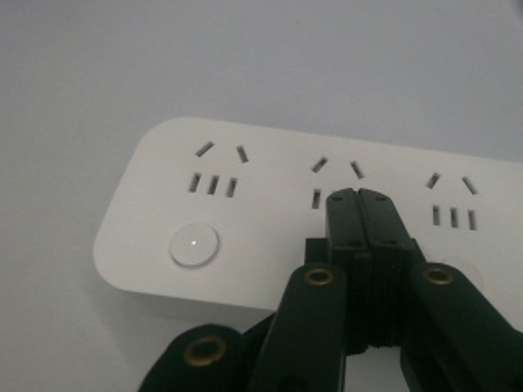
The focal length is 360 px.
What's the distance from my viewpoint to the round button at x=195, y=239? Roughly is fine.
0.11 meters
